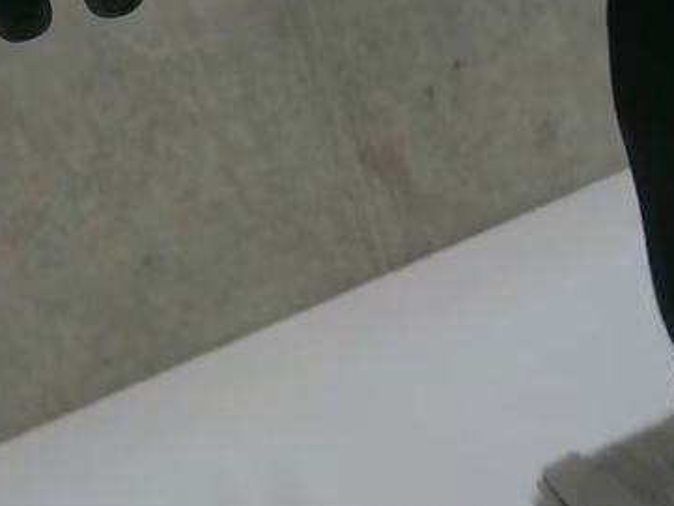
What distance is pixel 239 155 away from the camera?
26.05 inches

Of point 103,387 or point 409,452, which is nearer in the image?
point 409,452

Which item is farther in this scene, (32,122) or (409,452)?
(32,122)

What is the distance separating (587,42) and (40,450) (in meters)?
0.650

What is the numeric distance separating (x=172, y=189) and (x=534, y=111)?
37.3 cm

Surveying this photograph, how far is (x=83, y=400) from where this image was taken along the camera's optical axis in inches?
25.57

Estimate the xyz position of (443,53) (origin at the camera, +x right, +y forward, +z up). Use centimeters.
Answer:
(10.3, 70.8, 19.4)

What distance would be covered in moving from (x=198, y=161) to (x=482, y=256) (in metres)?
0.274

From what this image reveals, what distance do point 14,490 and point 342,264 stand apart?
1.109 ft

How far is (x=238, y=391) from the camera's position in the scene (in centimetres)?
58.9

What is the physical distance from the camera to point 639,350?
454 millimetres

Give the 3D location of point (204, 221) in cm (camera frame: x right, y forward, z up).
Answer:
(-11.9, 66.1, 2.9)

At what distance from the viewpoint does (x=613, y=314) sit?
503 mm

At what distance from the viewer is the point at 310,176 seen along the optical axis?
685 mm

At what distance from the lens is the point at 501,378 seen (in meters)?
0.480

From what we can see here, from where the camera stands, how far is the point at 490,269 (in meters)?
0.651

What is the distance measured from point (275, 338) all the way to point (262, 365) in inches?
1.78

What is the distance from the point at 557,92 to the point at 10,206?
53.6 centimetres

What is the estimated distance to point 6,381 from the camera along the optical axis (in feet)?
2.063

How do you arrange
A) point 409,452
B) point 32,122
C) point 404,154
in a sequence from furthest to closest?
point 404,154
point 32,122
point 409,452

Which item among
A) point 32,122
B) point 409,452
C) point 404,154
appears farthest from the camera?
point 404,154

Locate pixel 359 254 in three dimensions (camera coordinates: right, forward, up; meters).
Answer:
(0.022, 0.712, -0.002)
